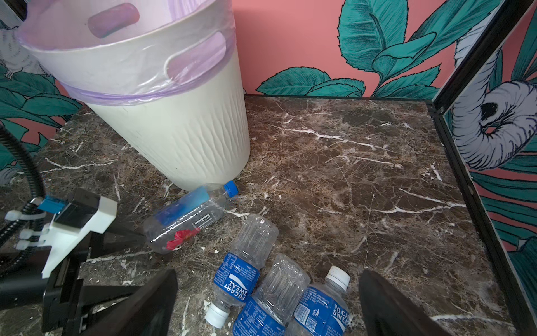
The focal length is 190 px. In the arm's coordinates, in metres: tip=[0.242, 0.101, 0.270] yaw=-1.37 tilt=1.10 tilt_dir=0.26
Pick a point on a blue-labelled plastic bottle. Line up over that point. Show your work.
Blue-labelled plastic bottle: pixel (321, 313)
Going straight down, the gripper lands at: (281, 306)
Error right in the image ≈ 0.052 m
Error up in the image ≈ -0.007 m
Image right, in the arm's axes = (cos(yaw), sin(yaw)) = (cos(-1.37), sin(-1.37)) = (0.199, -0.980)
Image up, in the arm's axes = (-sin(yaw), cos(yaw)) = (0.980, 0.199)
Move = error right · image right + error up · image up = 0.052 · (0.199, -0.980) + (-0.007) · (0.980, 0.199) = (0.003, -0.052) m
Goal = tip + move = (0.242, 0.101) + (0.003, -0.052) = (0.245, 0.049) m
Length of the move = √(0.003² + (-0.052)²) = 0.052 m
Lined up already (within 0.02 m)? 0.052 ≥ 0.02, so no
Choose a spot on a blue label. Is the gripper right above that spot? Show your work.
Blue label: pixel (237, 275)
Going straight down, the gripper lands at: (281, 306)
Error right in the image ≈ -0.063 m
Error up in the image ≈ 0.036 m
Image right, in the arm's axes = (cos(yaw), sin(yaw)) = (cos(-1.37), sin(-1.37)) = (0.199, -0.980)
Image up, in the arm's axes = (-sin(yaw), cos(yaw)) = (0.980, 0.199)
Move = error right · image right + error up · image up = -0.063 · (0.199, -0.980) + 0.036 · (0.980, 0.199) = (0.023, 0.069) m
Goal = tip + move = (0.242, 0.101) + (0.023, 0.069) = (0.265, 0.170) m
Length of the move = √(0.023² + 0.069²) = 0.073 m
Lined up (within 0.02 m)? 0.073 ≥ 0.02, so no
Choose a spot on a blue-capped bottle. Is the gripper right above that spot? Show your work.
Blue-capped bottle: pixel (198, 209)
Going straight down, the gripper lands at: (281, 306)
Error right in the image ≈ -0.146 m
Error up in the image ≈ 0.142 m
Image right, in the arm's axes = (cos(yaw), sin(yaw)) = (cos(-1.37), sin(-1.37)) = (0.199, -0.980)
Image up, in the arm's axes = (-sin(yaw), cos(yaw)) = (0.980, 0.199)
Move = error right · image right + error up · image up = -0.146 · (0.199, -0.980) + 0.142 · (0.980, 0.199) = (0.110, 0.171) m
Goal = tip + move = (0.242, 0.101) + (0.110, 0.171) = (0.352, 0.272) m
Length of the move = √(0.110² + 0.171²) = 0.203 m
Lined up (within 0.02 m)? 0.203 ≥ 0.02, so no
